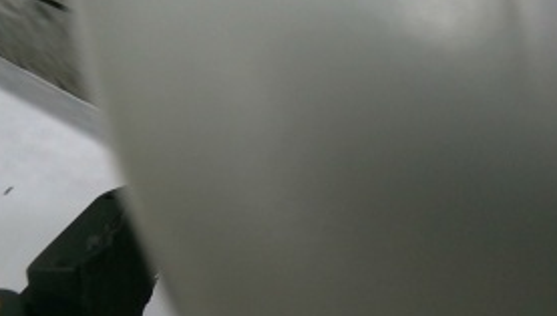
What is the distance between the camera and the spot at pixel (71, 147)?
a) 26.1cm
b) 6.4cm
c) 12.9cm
a
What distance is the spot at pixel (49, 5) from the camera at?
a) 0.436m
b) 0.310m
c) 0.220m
c
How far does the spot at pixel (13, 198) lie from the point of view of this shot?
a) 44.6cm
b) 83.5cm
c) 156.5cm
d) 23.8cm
d
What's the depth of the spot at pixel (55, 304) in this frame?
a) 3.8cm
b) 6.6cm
b
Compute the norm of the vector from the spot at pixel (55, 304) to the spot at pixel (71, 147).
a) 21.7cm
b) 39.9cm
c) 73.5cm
a
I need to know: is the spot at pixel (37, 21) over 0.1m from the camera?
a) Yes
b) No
a
